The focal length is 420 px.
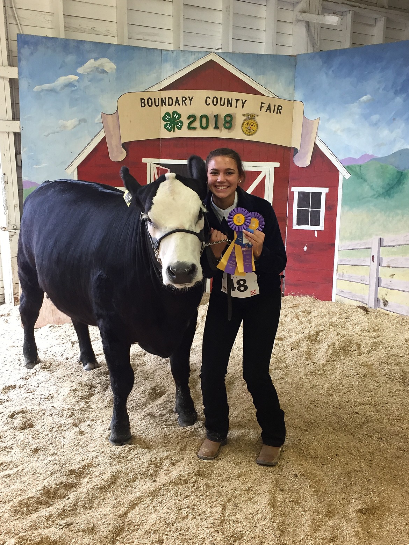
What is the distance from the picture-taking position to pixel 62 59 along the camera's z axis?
165 inches

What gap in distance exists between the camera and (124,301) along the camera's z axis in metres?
2.29

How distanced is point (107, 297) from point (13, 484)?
102 centimetres

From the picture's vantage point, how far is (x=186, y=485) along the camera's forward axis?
2.03 metres

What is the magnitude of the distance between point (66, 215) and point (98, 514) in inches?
70.7

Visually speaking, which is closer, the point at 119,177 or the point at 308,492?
the point at 308,492

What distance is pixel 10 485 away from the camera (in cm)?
206

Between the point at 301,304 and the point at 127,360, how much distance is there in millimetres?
2898

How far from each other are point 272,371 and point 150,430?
1.19 m

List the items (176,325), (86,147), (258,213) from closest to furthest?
(258,213) < (176,325) < (86,147)

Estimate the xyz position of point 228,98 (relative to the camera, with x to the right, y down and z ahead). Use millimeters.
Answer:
(268, -1952, 4742)

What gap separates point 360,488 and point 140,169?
12.5ft

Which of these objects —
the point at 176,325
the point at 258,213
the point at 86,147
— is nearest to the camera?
the point at 258,213

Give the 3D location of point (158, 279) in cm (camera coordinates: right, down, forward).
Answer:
(-24, 4, 221)

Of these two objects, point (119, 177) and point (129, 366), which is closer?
point (129, 366)

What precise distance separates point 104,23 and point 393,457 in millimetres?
5078

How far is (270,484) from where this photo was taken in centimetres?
204

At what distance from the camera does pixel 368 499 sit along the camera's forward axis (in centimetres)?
196

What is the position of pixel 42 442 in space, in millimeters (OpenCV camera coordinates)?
(-932, 981, 2441)

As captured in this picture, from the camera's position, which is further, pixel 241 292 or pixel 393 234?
pixel 393 234

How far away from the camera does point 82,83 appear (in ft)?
14.1

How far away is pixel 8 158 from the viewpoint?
450cm

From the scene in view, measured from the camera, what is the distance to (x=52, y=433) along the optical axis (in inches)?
99.7
